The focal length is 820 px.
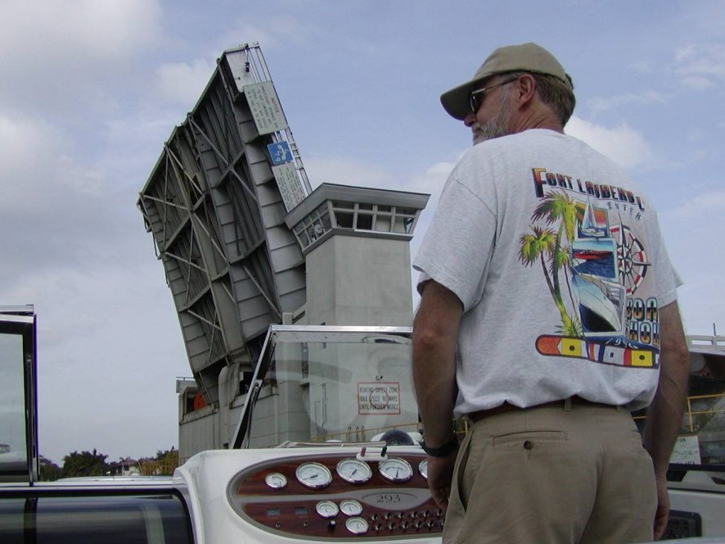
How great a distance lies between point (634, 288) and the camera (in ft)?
6.17

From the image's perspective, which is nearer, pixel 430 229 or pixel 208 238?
pixel 430 229

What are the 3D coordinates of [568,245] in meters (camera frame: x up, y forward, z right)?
(0.06, 1.77, 0.44)

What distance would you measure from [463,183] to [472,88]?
1.28 ft

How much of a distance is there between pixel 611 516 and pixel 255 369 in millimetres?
2538

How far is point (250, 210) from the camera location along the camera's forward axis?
94.4 feet

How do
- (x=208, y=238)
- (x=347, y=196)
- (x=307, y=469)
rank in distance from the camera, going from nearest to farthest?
(x=307, y=469) < (x=347, y=196) < (x=208, y=238)

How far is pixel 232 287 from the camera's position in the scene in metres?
30.9

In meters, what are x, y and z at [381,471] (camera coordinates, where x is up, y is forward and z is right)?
(-0.75, 3.10, 0.07)

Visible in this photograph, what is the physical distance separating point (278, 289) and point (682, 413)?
83.5 ft

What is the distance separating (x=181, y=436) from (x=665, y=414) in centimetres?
4323

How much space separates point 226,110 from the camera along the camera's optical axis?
28750 millimetres

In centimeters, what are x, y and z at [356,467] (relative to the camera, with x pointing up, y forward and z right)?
(-74, 310, -2)

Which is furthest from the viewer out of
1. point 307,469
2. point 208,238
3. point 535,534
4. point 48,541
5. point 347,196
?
point 208,238

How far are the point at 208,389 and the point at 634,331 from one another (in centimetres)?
3836

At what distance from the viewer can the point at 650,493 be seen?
5.55 ft

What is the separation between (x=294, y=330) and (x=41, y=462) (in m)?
1.44

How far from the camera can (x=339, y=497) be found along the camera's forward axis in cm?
295

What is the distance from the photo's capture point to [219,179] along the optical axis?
30826 mm

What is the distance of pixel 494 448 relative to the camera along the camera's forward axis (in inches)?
63.4

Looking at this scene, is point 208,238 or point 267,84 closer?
point 267,84

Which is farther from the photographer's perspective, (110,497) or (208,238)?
(208,238)

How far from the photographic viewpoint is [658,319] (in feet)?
6.43
